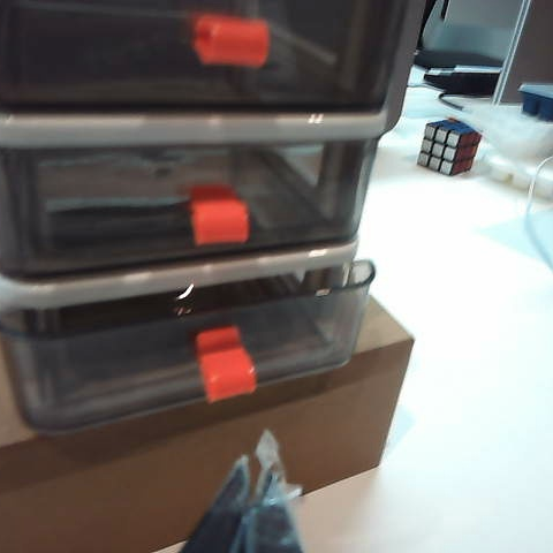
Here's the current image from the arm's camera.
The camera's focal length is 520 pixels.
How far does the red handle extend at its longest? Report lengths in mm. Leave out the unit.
26
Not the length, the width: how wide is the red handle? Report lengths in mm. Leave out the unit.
18
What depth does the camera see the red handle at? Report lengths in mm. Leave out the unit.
183
